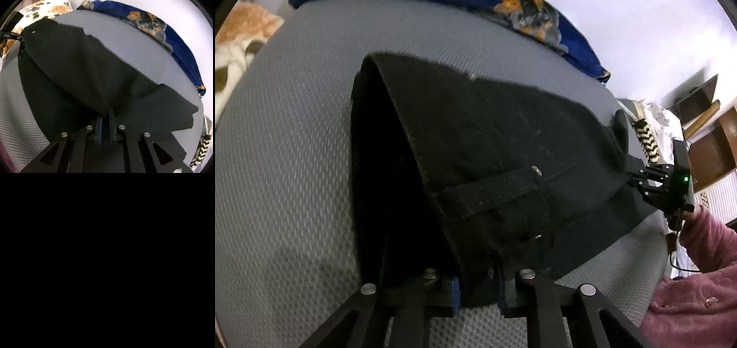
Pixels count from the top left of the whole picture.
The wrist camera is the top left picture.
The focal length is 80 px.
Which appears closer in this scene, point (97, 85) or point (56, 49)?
point (97, 85)

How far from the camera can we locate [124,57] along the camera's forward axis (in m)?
0.21

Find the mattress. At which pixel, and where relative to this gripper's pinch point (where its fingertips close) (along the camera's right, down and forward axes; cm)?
[133,44], offset (8.9, -19.5, 11.2)

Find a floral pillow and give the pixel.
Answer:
(46, 9)

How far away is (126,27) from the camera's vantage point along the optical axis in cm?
29.2

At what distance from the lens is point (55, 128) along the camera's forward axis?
0.11 m

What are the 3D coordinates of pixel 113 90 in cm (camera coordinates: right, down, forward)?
(1.1, 0.0, 13.7)

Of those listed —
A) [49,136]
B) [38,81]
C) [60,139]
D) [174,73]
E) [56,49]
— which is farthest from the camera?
[174,73]

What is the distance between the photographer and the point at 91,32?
9.13 inches

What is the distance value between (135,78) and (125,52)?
0.11 metres

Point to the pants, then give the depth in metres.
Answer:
[79, 74], 0.135 metres

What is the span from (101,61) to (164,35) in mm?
340

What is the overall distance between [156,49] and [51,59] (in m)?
0.37

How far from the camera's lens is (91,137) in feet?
0.22

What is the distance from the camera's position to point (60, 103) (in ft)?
0.39

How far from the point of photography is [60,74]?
0.13 meters

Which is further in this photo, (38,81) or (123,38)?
(123,38)

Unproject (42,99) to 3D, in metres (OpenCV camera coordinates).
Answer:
(-0.123, 0.018, 0.119)

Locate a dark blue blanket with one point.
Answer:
[179, 44]

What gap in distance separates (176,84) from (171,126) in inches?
7.27

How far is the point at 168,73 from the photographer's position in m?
0.22
